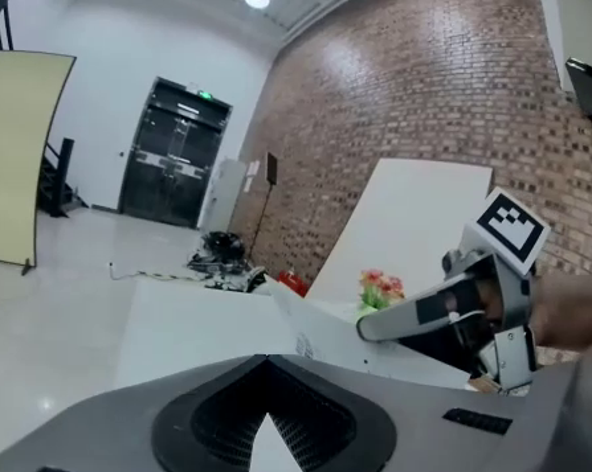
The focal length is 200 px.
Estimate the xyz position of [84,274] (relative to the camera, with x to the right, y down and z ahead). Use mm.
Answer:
(-1914, 309, 1198)

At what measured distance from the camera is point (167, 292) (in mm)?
381

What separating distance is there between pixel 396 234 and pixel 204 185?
459.7 cm

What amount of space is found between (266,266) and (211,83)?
457.2 cm

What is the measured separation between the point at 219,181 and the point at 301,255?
272.3 cm

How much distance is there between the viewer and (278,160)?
3.151 meters

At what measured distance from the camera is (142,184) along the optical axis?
12.279 ft

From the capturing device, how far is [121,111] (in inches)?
117.44

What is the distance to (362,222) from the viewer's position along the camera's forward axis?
154.5cm

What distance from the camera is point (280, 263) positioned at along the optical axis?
8.261ft

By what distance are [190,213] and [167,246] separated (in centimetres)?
198.9

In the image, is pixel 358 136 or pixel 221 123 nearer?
pixel 358 136

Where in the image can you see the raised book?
(333, 341)

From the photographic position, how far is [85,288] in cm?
106.7

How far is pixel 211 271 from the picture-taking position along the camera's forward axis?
2421 mm

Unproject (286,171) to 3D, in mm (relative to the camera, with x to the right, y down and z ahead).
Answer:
(-121, -950, 2890)

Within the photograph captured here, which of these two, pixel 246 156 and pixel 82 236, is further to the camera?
pixel 246 156

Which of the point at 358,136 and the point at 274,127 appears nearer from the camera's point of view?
the point at 358,136
